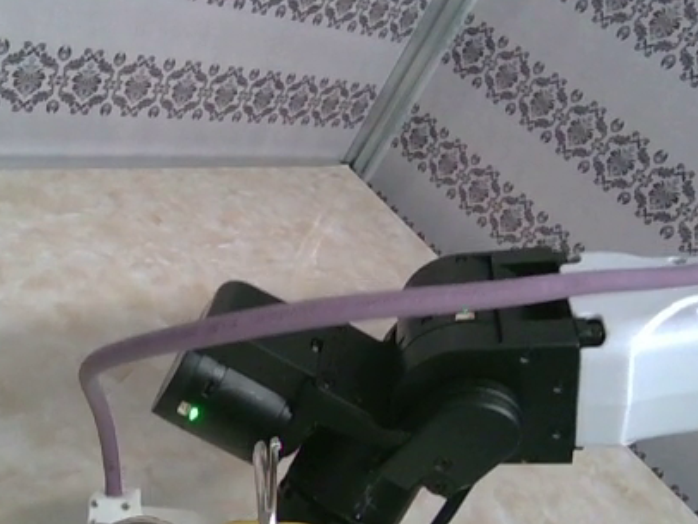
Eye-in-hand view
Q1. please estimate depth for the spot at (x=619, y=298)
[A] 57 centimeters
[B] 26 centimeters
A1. B

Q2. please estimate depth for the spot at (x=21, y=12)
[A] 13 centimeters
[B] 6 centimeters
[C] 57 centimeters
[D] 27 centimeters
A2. C

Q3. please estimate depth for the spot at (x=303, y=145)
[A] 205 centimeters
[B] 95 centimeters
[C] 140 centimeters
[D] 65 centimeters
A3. B

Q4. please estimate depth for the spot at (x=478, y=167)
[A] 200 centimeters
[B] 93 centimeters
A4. B

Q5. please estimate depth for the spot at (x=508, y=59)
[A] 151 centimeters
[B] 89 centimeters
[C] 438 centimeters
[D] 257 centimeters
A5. B

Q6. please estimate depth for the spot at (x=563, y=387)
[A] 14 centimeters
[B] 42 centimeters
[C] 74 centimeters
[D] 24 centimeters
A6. D

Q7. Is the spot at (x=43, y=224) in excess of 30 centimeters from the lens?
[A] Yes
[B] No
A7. A

